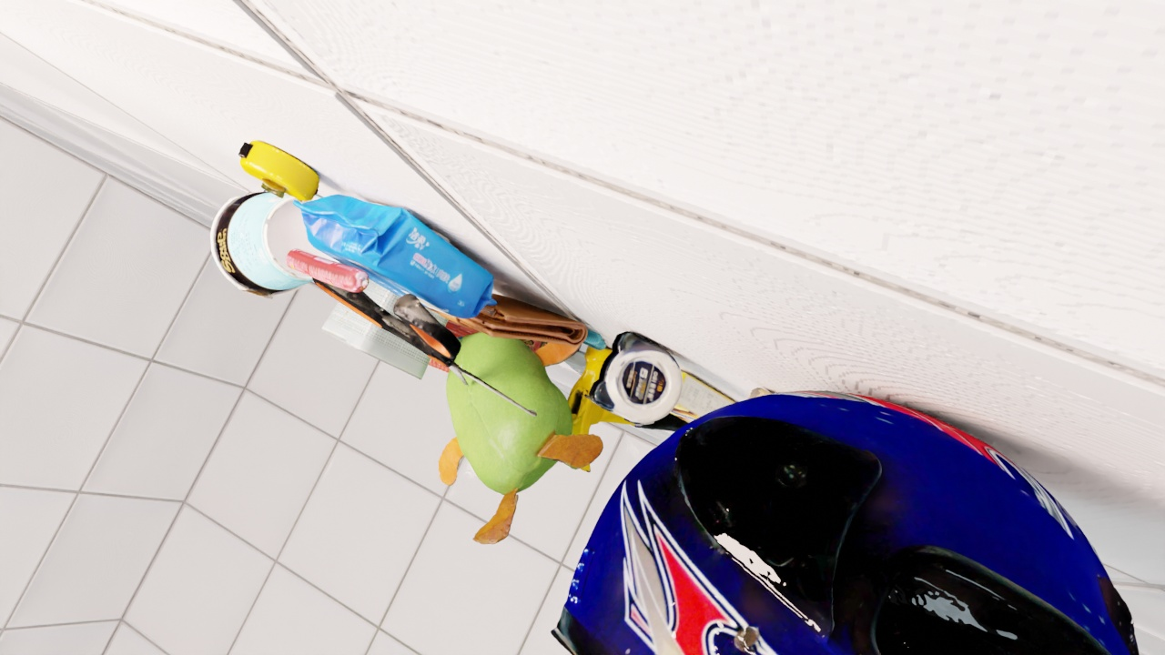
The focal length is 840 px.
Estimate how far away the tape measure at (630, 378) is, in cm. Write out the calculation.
Endpoints: (658, 343), (622, 418)
Real size ≈ 6.6 cm
Size in the image = √((658 − 622)² + (418 − 343)²) = 83 px
Depth = focal length × real size / size in the image = 840 × 6.6 / 83 = 66.8 cm
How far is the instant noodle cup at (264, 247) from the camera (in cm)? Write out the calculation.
Endpoints: (211, 254), (325, 254)
Real size ≈ 10.8 cm
Size in the image = 325 − 211 = 114 px
Depth = focal length × real size / size in the image = 840 × 10.8 / 114 = 79.6 cm
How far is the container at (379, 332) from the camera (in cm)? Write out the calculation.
Endpoints: (314, 282), (450, 364)
Real size ≈ 16.2 cm
Size in the image = √((450 − 314)² + (364 − 282)²) = 159 px
Depth = focal length × real size / size in the image = 840 × 16.2 / 159 = 85.6 cm
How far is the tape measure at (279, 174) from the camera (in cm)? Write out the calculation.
Endpoints: (239, 151), (316, 193)
Real size ≈ 6.7 cm
Size in the image = √((316 − 239)² + (193 − 151)²) = 88 px
Depth = focal length × real size / size in the image = 840 × 6.7 / 88 = 64.0 cm
